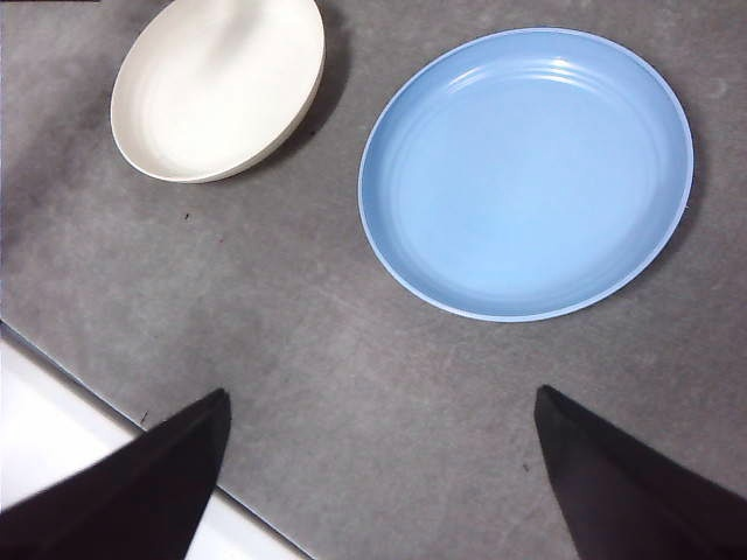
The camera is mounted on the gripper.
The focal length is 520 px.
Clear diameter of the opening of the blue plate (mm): 181
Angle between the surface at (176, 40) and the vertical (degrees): 56
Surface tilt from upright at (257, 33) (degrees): 83
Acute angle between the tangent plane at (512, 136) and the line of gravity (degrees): 88
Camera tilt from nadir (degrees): 26
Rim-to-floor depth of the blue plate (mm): 21
